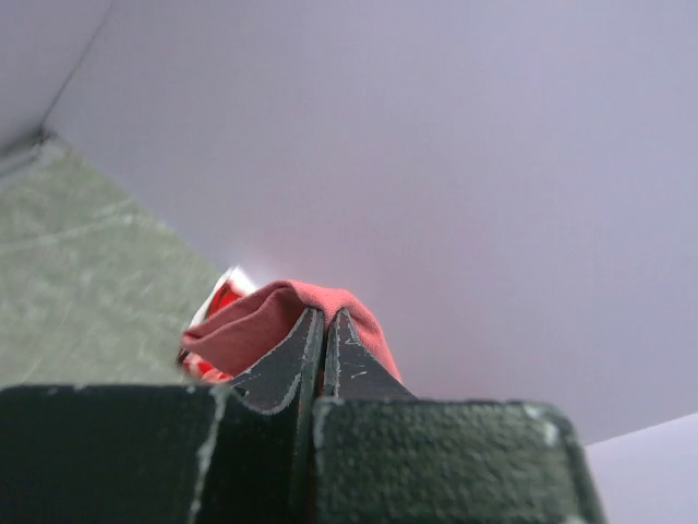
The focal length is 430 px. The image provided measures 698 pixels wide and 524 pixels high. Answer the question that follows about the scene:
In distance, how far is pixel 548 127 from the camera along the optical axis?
56.3cm

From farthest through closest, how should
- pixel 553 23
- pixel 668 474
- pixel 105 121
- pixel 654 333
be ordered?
pixel 668 474 > pixel 654 333 > pixel 105 121 > pixel 553 23

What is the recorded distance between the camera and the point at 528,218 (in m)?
0.64

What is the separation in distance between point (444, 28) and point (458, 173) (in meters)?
0.19

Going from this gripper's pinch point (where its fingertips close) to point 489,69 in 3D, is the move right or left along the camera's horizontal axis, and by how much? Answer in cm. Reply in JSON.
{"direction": "right", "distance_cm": 18.5}

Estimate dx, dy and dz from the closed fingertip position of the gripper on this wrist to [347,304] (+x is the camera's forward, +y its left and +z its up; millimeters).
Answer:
(2, -6, 4)

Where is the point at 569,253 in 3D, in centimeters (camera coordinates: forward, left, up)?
(66.5, -34.9, 1.7)

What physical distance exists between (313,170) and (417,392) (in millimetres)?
524

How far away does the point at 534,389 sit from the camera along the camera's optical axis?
2.775 feet

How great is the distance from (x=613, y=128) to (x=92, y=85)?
2.421 ft

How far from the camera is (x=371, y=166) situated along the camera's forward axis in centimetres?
63.4

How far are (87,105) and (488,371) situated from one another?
2.747 ft

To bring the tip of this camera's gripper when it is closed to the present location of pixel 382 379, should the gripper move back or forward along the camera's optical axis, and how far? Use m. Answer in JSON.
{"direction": "back", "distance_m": 0.065}

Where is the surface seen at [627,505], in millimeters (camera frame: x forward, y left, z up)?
(805, -535, -460)

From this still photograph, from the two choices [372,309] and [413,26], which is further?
[372,309]

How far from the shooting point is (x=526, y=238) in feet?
2.17

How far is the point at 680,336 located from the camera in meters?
0.72

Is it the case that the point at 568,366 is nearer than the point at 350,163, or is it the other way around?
the point at 350,163

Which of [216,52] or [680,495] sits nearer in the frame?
[216,52]

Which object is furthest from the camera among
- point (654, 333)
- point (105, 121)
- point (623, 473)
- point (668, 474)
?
point (623, 473)

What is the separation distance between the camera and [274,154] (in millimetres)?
648

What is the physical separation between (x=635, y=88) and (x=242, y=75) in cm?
50.7

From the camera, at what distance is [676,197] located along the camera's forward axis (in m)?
0.59

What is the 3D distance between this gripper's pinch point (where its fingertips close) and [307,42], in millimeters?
507

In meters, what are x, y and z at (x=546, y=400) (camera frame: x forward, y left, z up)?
(0.859, -0.405, -0.274)

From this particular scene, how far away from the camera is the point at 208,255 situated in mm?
782

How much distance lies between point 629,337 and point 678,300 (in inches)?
3.94
